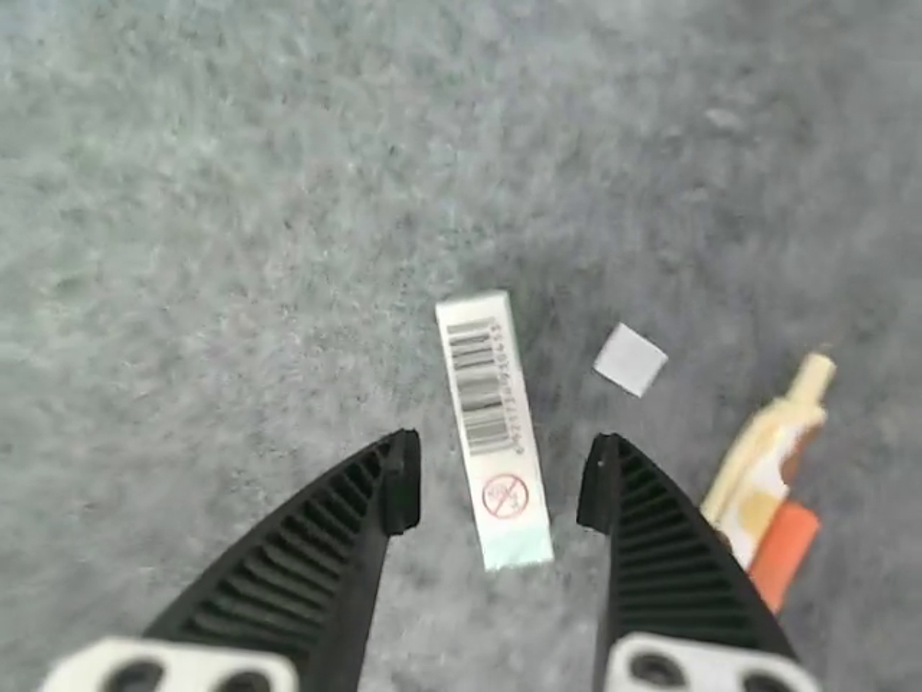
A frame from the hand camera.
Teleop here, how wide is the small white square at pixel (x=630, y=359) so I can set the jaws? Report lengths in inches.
0.5 in

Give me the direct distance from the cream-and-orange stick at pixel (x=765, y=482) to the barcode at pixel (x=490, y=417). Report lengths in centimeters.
6.3 cm

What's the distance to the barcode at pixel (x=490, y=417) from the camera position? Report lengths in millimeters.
139 mm

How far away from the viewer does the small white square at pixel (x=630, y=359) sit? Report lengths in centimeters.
15.2 cm

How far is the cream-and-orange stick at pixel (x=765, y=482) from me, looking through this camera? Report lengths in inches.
5.7 in

